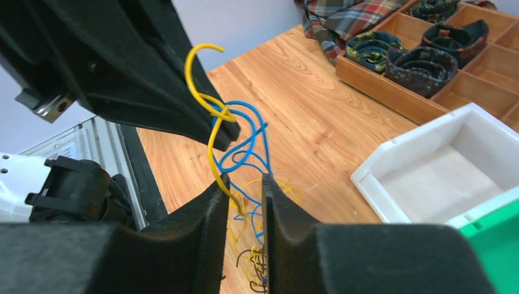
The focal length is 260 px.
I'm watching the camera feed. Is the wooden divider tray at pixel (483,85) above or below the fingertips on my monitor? above
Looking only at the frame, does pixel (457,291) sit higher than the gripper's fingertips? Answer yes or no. no
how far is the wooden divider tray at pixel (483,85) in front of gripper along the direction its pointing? about 9.6in
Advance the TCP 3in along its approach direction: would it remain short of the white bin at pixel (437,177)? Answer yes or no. yes
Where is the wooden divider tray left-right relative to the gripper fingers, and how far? right by 13.7in
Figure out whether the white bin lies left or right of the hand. right
